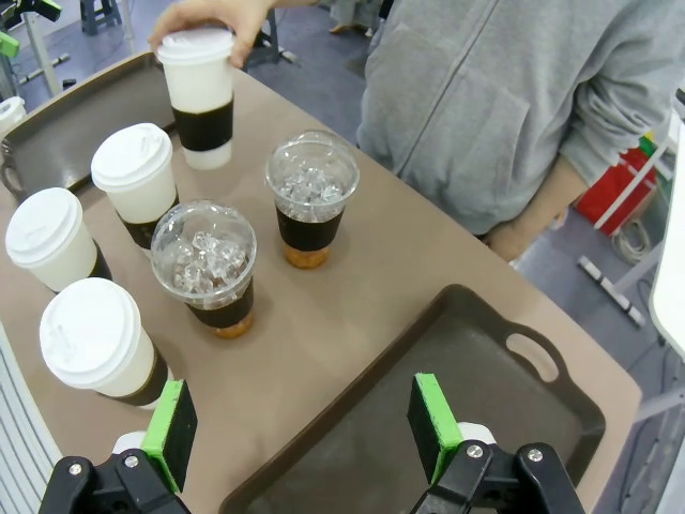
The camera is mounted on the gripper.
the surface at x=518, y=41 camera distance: 36 centimetres
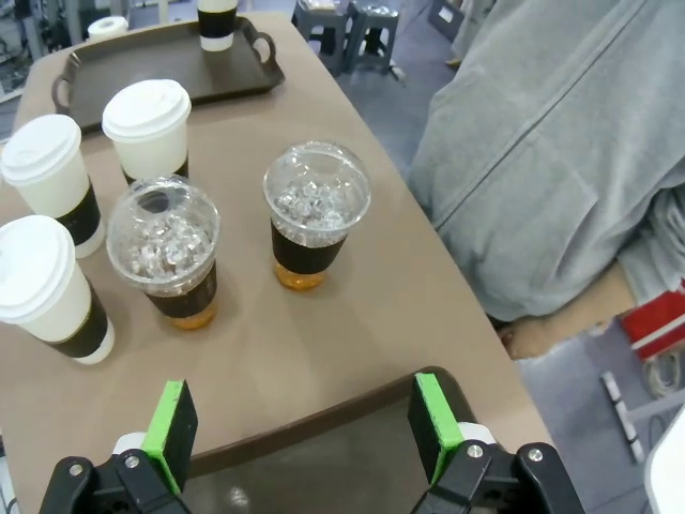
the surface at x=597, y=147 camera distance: 33 centimetres
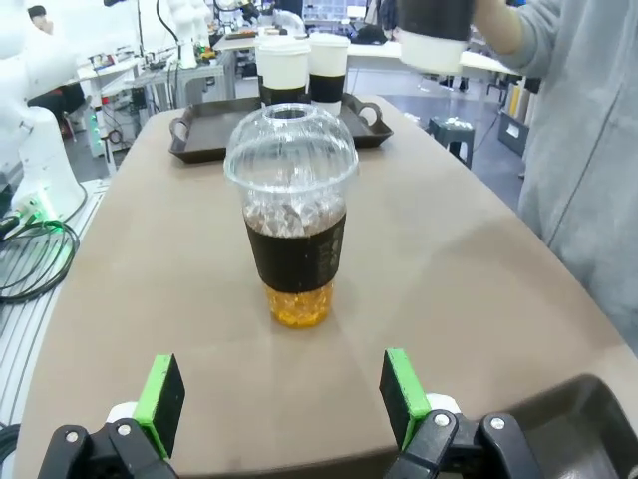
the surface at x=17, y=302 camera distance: 48 centimetres
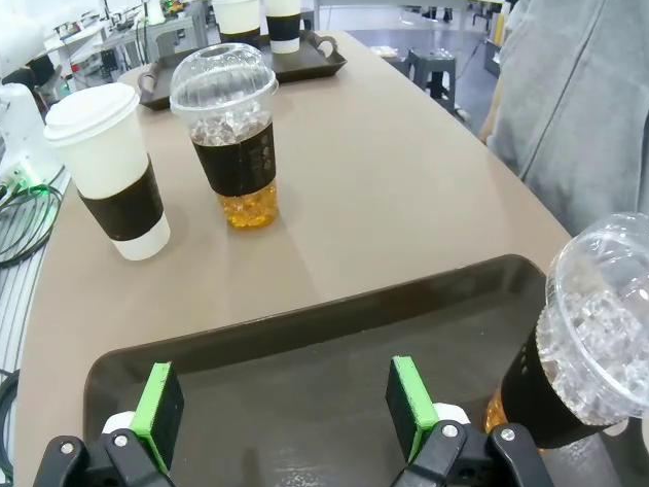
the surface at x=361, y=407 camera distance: 24 centimetres
